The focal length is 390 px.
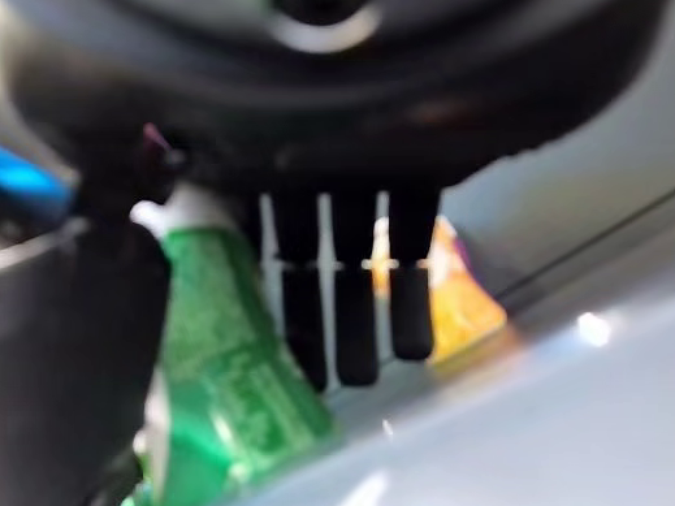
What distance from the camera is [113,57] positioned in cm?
5.1

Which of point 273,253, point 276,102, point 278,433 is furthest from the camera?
point 273,253

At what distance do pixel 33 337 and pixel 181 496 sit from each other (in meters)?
0.05

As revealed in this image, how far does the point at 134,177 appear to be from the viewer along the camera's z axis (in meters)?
0.07

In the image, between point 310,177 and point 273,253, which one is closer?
point 310,177

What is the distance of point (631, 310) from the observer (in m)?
0.06

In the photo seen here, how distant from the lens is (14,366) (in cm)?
5.9

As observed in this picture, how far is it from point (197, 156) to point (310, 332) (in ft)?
0.22

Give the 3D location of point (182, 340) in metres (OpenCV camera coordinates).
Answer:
(-0.036, 0.020, 0.091)

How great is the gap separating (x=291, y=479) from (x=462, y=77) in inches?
3.52

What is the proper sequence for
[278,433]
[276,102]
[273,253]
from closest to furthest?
1. [276,102]
2. [278,433]
3. [273,253]

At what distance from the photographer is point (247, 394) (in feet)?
0.30

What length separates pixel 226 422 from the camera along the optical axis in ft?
0.28

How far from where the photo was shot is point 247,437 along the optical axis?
0.285 ft

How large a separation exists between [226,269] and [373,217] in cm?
4.1

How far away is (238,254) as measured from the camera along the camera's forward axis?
0.360ft

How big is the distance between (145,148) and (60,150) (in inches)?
0.49

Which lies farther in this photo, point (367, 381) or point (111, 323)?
point (367, 381)

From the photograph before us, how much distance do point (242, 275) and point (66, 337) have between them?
0.05 m

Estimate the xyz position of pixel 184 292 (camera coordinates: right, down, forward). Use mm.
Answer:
(-37, 10, 95)

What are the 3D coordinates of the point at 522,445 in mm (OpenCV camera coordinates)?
(29, 30, 59)

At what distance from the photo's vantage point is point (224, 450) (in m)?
0.09

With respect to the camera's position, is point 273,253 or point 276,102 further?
point 273,253
